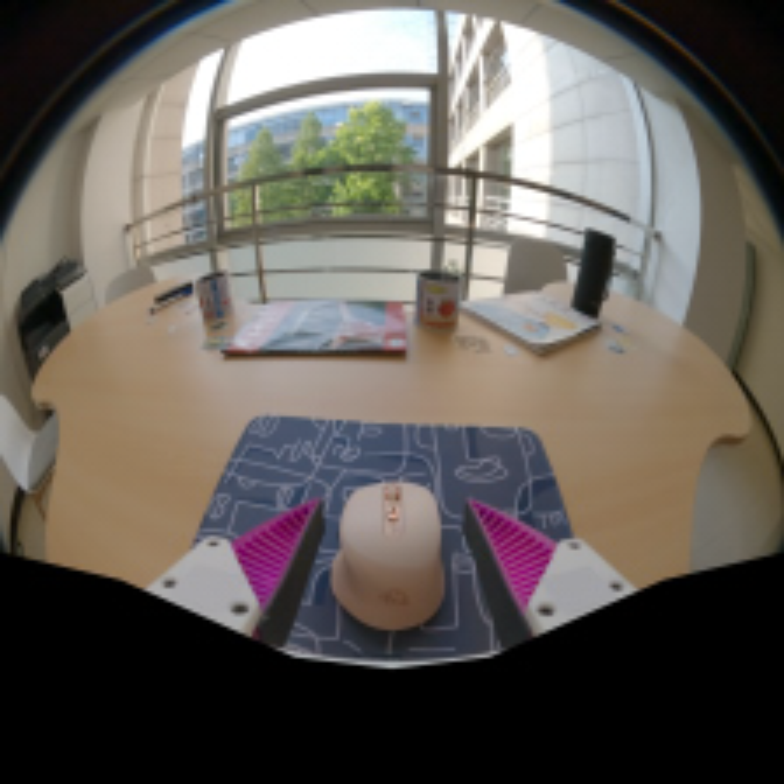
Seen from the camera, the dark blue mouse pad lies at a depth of 258 mm.
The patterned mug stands 81 mm high.
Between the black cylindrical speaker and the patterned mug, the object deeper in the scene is the black cylindrical speaker.
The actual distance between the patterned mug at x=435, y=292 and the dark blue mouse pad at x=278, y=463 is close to 336 mm.
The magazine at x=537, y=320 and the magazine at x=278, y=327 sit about 472 mm from each other.
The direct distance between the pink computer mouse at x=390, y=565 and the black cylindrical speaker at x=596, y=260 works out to 728 mm.
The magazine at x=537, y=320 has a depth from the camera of 531 mm.
